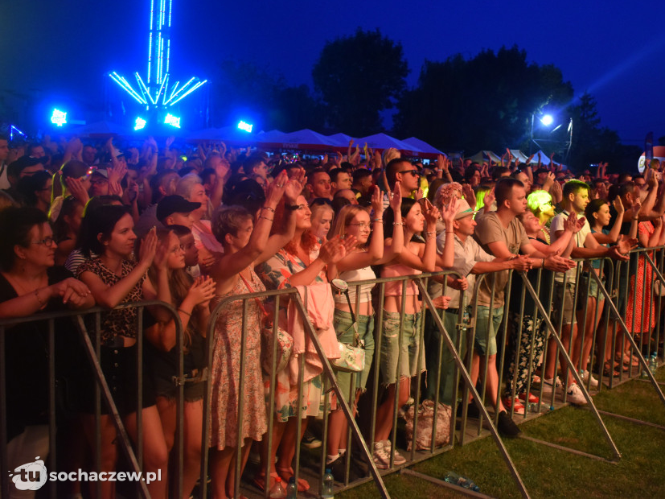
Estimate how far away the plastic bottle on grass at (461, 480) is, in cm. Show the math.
Edge pixels: (444, 475), (479, 488)
Actual size ≈ 26.7 cm
Size in pixels = √((479 - 444)² + (488 - 475)²) = 37 px
Focal length ≈ 680 px
Depth = focal length · actual size / size in pixels = 680 · 26.7 / 37 = 490.7 cm
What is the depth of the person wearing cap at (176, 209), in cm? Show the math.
Edge pixels: (157, 206), (200, 206)
Actual size ≈ 28.1 cm
Size in pixels = 200 - 157 = 43 px
Depth = focal length · actual size / size in pixels = 680 · 28.1 / 43 = 444.4 cm
